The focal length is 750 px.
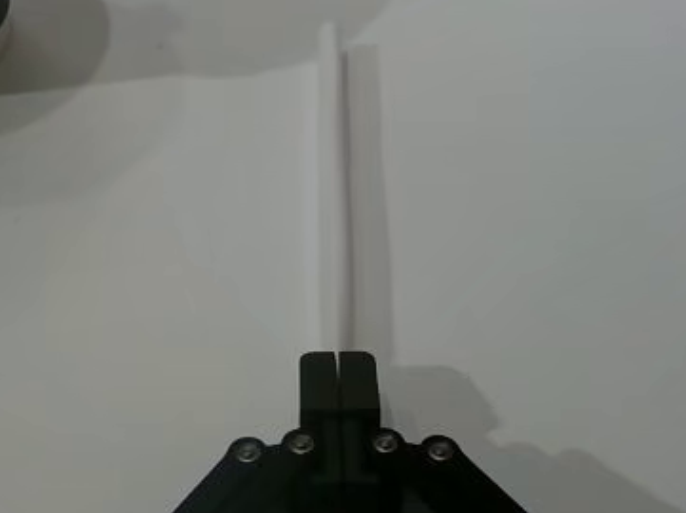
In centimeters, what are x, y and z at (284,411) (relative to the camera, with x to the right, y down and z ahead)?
(-1.4, 3.7, 18.0)

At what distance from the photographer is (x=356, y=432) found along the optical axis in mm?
152

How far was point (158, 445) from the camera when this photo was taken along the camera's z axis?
0.568 feet

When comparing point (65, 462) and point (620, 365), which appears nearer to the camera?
point (65, 462)

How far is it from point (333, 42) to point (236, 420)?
0.14 metres

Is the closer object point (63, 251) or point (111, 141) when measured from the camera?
point (63, 251)

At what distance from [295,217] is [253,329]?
0.04m

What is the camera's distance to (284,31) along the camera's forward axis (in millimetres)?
257

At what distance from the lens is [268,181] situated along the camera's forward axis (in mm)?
219

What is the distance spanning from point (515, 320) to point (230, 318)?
0.07 meters

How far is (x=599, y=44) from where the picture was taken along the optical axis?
262mm

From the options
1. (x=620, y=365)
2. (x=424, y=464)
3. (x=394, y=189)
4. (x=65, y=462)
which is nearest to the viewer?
(x=424, y=464)

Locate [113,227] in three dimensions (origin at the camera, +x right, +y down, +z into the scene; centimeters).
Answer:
(-6.5, -0.8, 20.7)

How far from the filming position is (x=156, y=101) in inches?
9.24

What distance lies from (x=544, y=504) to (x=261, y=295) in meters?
0.08

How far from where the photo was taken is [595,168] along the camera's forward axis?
0.23 meters

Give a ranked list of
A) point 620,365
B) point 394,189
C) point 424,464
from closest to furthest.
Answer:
1. point 424,464
2. point 620,365
3. point 394,189

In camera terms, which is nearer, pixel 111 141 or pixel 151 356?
pixel 151 356

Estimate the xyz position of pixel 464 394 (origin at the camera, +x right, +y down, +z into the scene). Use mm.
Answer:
(29, 33, 185)

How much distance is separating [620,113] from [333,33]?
98 mm

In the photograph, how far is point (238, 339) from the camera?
0.623 ft

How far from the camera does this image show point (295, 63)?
0.25 meters

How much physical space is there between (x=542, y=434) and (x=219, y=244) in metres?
0.10
